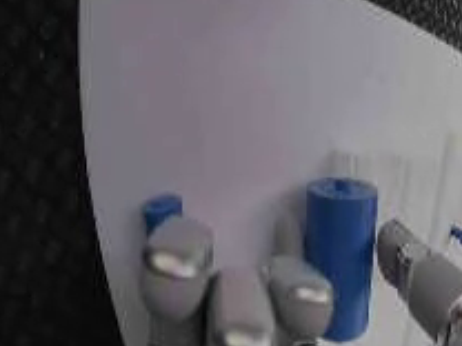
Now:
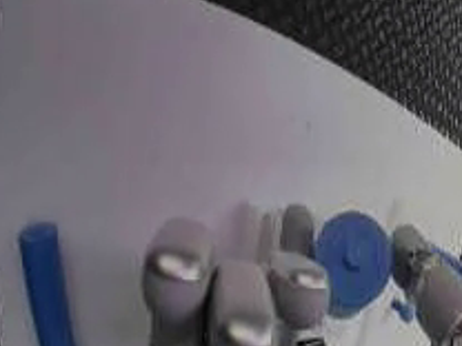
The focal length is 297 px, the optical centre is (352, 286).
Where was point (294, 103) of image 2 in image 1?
[354, 53]
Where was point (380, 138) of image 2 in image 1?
[429, 77]
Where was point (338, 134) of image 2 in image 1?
[394, 77]
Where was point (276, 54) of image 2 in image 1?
[334, 7]
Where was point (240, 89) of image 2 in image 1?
[306, 46]
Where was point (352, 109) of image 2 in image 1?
[403, 52]
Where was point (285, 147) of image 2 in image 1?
[350, 96]
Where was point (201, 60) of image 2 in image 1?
[267, 22]
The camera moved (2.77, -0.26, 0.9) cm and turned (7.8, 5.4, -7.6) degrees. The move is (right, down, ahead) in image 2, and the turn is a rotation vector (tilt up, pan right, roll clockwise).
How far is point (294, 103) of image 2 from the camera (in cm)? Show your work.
Match in image 1: (354, 53)
Lens distortion: too large to triangulate
Depth ≈ 13.4 cm
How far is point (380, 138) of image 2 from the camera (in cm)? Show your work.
Match in image 1: (429, 77)
Lens distortion: too large to triangulate
Depth ≈ 18.3 cm
